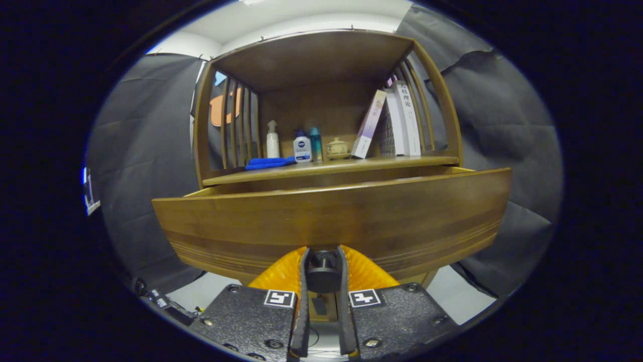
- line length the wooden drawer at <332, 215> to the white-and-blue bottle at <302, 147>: 46.1 cm.
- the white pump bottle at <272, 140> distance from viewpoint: 54.3 cm.
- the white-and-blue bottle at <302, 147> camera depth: 54.9 cm.
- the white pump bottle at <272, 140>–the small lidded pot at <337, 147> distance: 23.6 cm.
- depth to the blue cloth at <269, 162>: 46.7 cm.
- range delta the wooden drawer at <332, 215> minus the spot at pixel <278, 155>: -43.3 cm.
